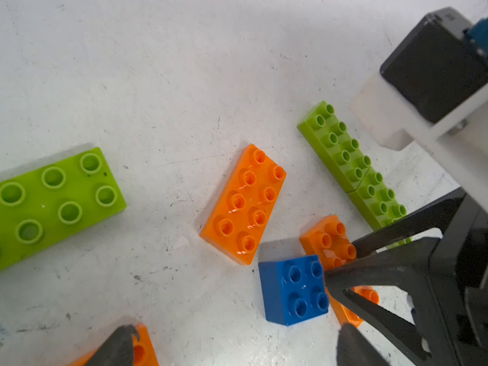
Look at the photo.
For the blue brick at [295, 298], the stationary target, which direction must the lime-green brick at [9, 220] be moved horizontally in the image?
Right
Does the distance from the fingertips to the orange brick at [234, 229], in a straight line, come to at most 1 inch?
No
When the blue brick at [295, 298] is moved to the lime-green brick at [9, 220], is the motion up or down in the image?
Up
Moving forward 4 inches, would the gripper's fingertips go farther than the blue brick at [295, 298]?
Yes
